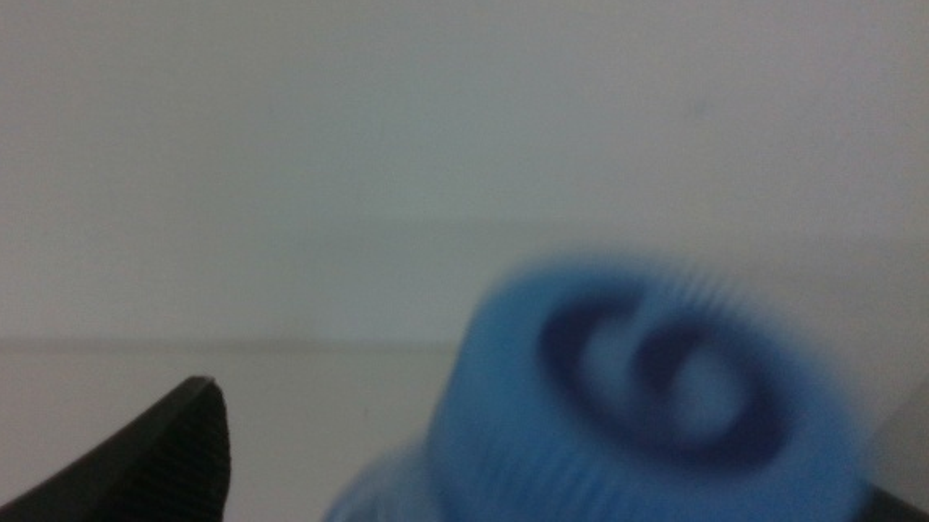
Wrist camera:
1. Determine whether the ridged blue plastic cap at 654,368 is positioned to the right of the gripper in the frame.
yes
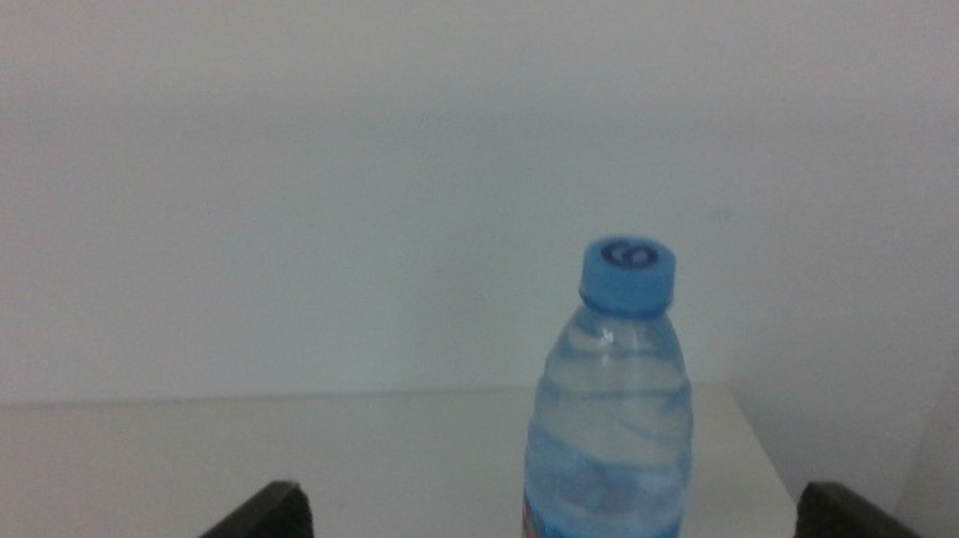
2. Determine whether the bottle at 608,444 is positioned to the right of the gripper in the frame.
yes
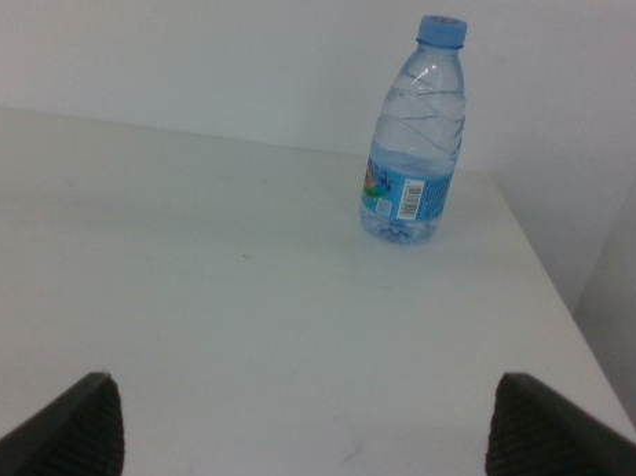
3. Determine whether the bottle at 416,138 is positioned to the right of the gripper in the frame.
yes
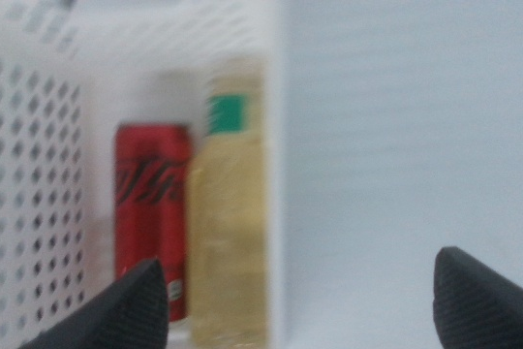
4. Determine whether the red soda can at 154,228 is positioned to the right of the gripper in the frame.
no
